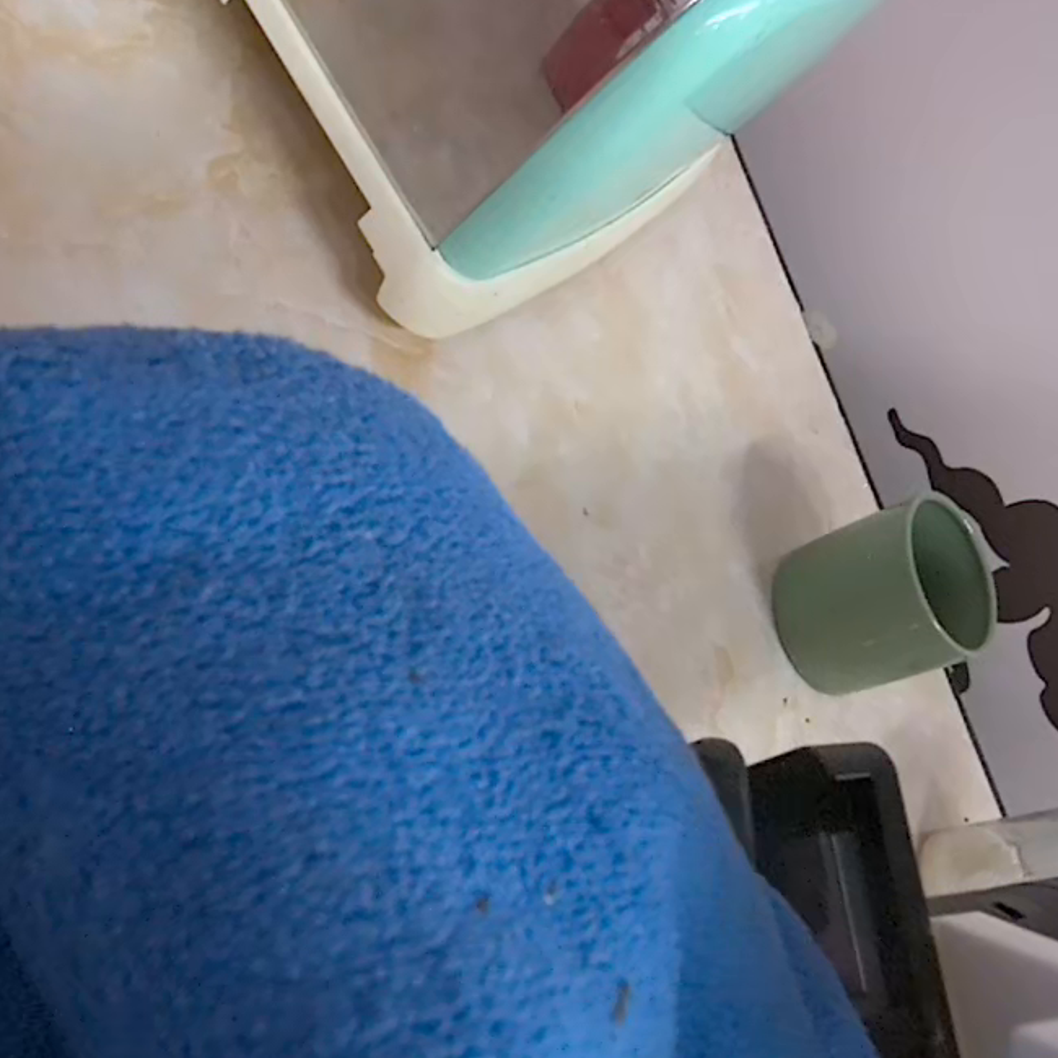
> When the green cup is the comparison point, does the soft blue fleece cloth seen at (373, 1018) sit closer to the camera or farther from it?
closer
> Considering only the image's vertical axis, to reach the green cup, which way does the soft blue fleece cloth seen at (373, 1018) need to move?
up
> Is it left or right that the green cup needs to move in order to be horizontally centred in the image?
left
> When the green cup is moved to the soft blue fleece cloth seen at (373, 1018), does it go right or left in the photo?
left
